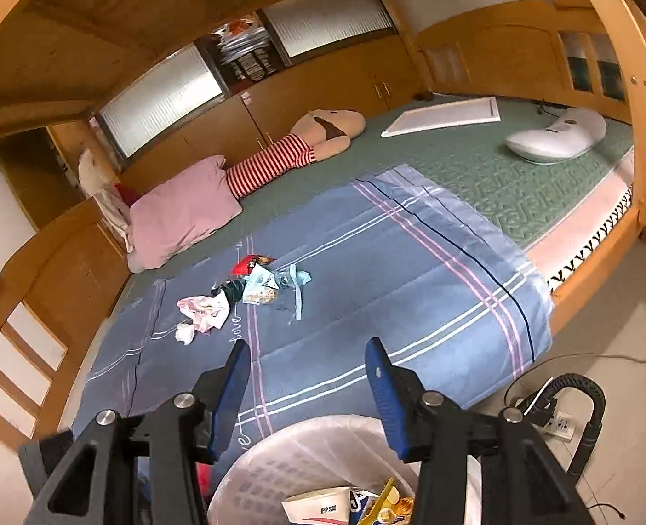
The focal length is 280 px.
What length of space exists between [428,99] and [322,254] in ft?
4.591

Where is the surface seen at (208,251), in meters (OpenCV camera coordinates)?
(-0.389, -0.041, 0.906)

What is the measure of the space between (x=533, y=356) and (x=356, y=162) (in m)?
0.835

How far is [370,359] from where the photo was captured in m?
0.113

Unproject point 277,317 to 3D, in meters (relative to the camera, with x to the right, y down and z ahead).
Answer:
(-0.077, 0.095, 0.474)

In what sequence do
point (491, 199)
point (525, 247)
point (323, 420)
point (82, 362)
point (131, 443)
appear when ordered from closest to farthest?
point (131, 443)
point (323, 420)
point (525, 247)
point (491, 199)
point (82, 362)

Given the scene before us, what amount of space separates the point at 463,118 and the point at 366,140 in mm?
433

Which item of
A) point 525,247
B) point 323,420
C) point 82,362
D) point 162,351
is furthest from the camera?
point 82,362

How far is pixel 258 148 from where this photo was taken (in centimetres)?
149.5

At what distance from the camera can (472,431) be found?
0.063m

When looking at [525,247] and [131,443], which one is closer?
[131,443]

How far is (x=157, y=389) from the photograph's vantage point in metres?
0.445

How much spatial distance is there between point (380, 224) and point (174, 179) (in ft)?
3.619

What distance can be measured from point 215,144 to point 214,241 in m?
0.791

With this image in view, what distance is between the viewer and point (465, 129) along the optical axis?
82.2 cm

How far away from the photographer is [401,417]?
73mm

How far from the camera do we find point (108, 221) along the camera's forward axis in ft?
3.628

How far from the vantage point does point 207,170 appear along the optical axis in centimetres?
116.3

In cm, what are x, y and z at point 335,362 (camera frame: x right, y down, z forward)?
(1.8, 13.1, 35.3)

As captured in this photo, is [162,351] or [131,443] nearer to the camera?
[131,443]

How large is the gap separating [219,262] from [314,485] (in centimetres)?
64.4

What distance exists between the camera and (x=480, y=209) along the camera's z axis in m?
0.467

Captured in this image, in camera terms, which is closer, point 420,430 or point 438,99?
point 420,430
